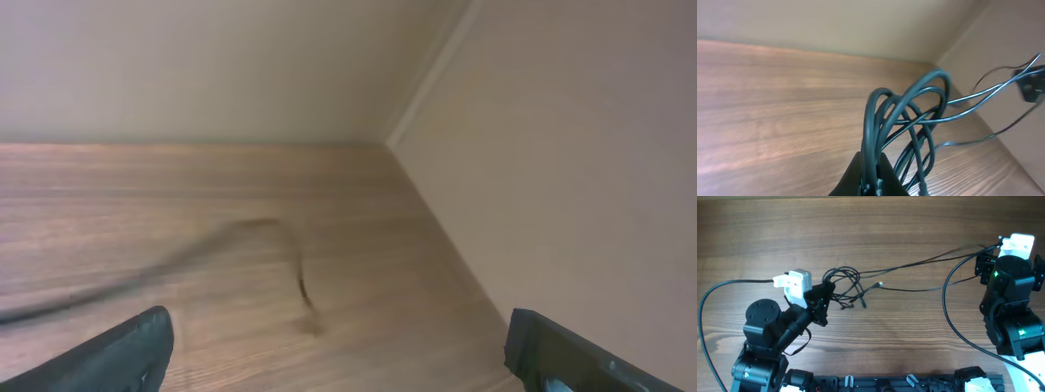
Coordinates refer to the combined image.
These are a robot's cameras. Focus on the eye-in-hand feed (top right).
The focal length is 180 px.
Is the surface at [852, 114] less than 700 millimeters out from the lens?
yes
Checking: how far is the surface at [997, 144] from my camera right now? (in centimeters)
78.8 centimeters
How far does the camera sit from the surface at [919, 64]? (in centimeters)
97.0 centimeters
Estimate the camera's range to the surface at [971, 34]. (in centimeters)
91.9 centimeters
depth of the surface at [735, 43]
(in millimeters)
521 millimeters
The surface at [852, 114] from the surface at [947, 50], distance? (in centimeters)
76.4 centimeters
